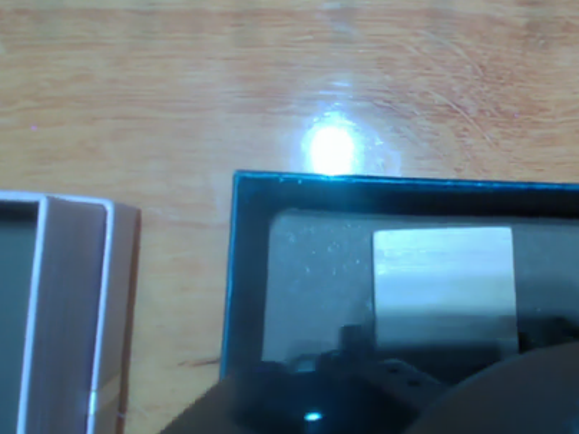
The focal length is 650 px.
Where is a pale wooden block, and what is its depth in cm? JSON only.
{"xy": [444, 297], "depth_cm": 23.2}
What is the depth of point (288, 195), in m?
0.251
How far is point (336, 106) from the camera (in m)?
0.296
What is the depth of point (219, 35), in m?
0.301
